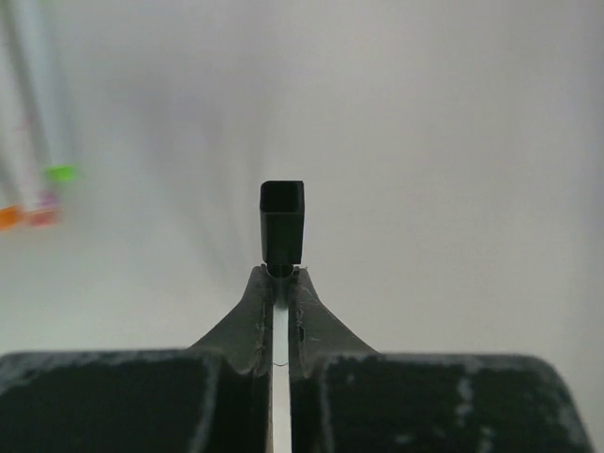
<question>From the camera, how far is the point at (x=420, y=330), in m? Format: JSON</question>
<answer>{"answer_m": 0.260}</answer>
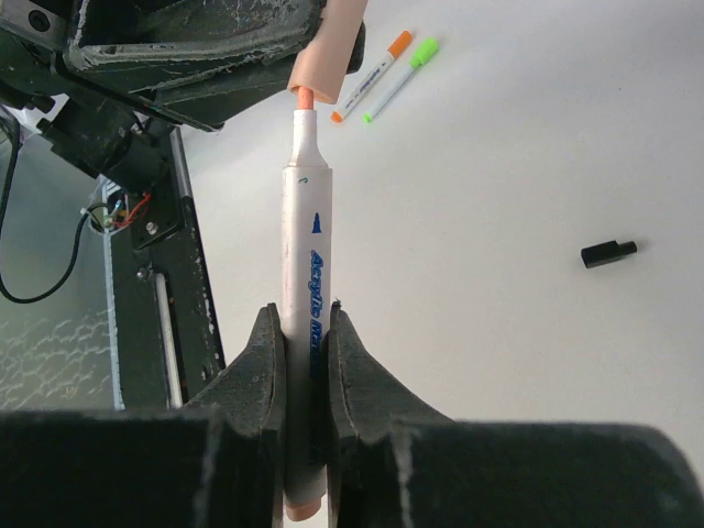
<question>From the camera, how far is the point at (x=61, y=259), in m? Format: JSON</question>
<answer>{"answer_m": 0.584}</answer>
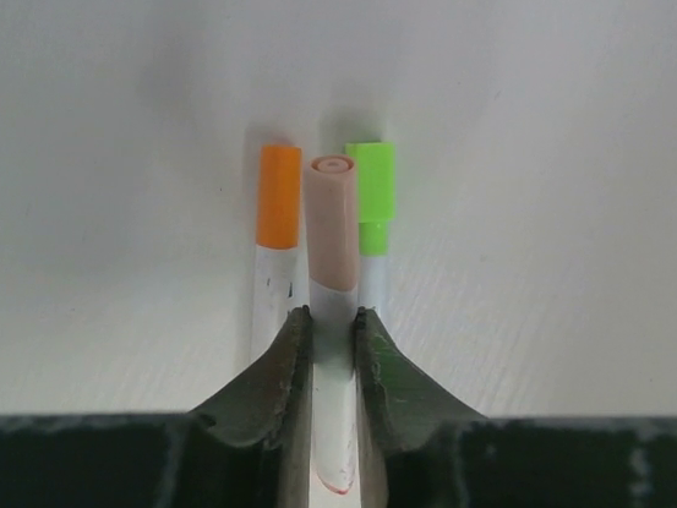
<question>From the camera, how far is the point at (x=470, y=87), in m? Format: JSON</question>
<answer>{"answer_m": 0.171}</answer>
